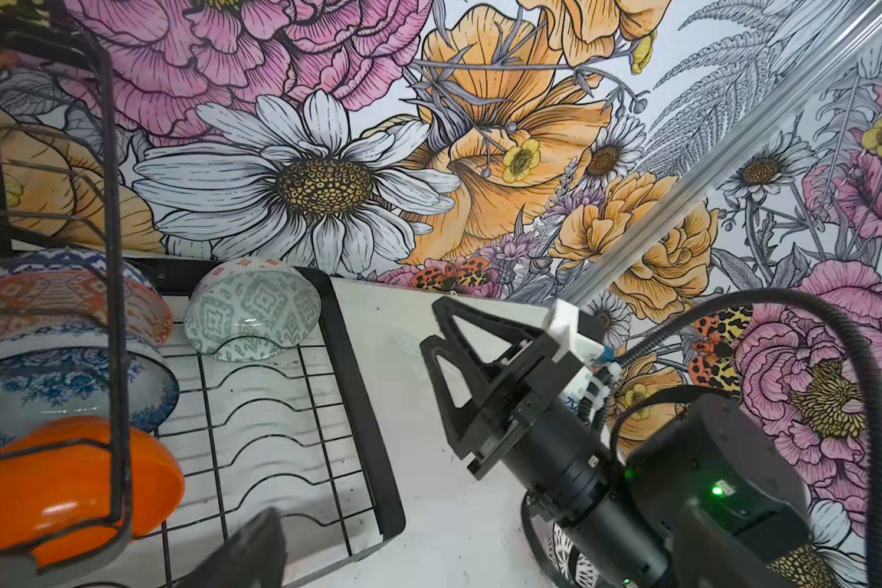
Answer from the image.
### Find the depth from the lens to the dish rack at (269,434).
0.374 meters

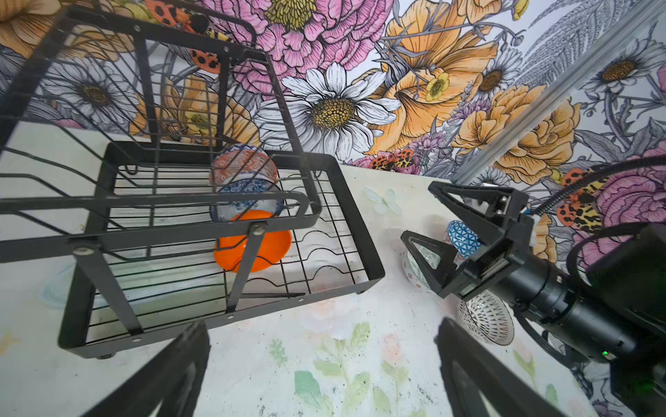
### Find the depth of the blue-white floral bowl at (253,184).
0.362 meters

